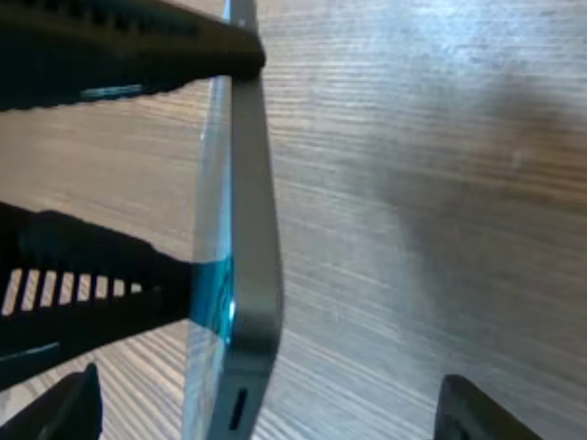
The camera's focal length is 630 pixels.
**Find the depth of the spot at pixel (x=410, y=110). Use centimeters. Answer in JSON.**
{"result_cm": 24.2}

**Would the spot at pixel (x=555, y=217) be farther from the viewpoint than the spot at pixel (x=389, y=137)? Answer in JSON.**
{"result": false}

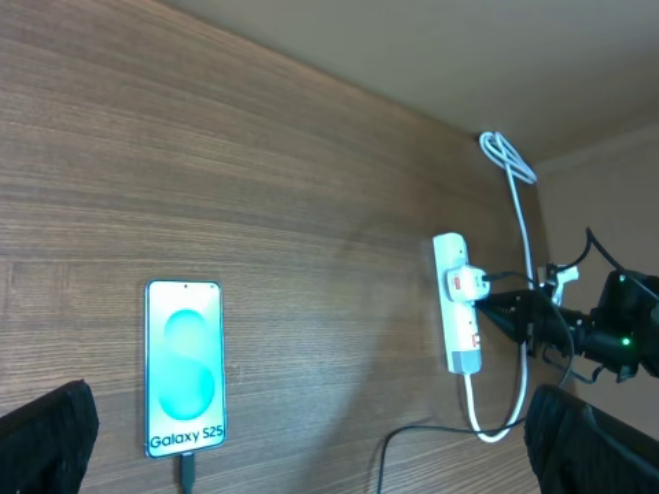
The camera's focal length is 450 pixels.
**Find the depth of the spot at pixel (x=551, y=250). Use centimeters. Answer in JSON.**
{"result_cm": 93.8}

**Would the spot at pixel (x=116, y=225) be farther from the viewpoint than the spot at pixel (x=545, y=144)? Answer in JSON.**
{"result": false}

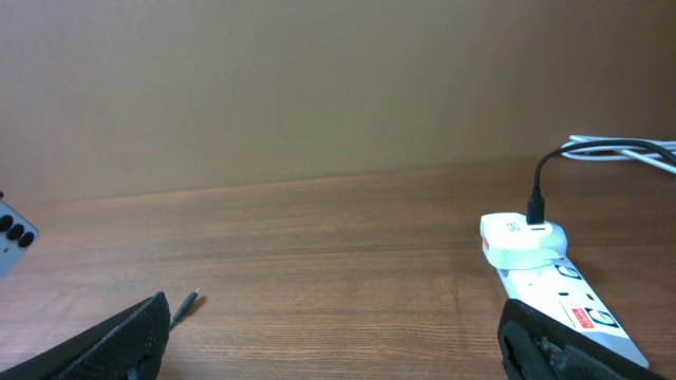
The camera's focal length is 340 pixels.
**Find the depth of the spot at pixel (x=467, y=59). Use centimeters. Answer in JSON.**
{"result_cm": 52.8}

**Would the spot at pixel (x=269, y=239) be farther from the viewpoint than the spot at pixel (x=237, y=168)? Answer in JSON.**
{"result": false}

